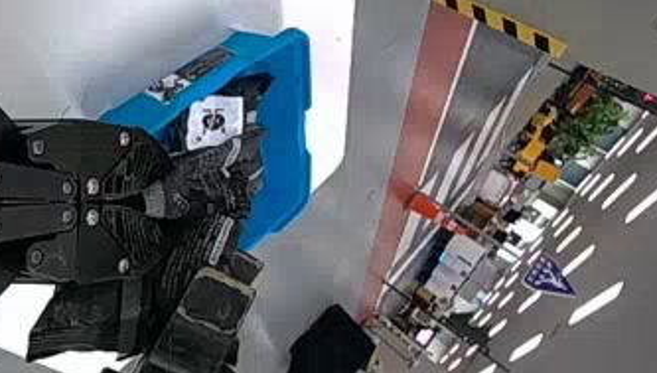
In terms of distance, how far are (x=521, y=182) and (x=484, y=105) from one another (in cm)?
450.6

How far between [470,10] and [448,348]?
6.552 meters

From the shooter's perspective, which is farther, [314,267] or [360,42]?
[314,267]

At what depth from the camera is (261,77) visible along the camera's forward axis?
480mm

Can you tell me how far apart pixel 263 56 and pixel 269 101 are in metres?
0.127

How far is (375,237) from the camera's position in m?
4.913

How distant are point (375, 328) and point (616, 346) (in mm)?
3629

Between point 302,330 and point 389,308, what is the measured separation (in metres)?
3.291

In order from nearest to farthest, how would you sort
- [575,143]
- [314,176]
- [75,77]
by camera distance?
[75,77] → [314,176] → [575,143]

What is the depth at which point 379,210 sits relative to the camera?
4398mm

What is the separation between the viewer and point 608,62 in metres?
2.175

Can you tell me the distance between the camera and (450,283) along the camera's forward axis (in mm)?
7812

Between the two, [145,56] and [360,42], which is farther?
[360,42]

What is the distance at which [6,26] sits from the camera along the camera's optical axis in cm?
28.8

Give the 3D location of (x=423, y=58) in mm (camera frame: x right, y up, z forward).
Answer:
(658, 896, 3045)

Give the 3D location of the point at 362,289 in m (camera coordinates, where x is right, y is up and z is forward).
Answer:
(0.465, -1.448, 5.979)

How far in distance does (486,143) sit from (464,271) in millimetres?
2366

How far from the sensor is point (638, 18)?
1985 millimetres

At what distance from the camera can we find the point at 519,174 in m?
9.026

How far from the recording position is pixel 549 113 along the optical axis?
30.662ft

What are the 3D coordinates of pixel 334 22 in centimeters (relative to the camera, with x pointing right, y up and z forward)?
(0.7, 22.7, 60.0)

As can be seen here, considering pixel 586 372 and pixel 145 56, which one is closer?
pixel 145 56

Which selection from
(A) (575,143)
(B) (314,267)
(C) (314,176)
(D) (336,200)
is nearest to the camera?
(C) (314,176)
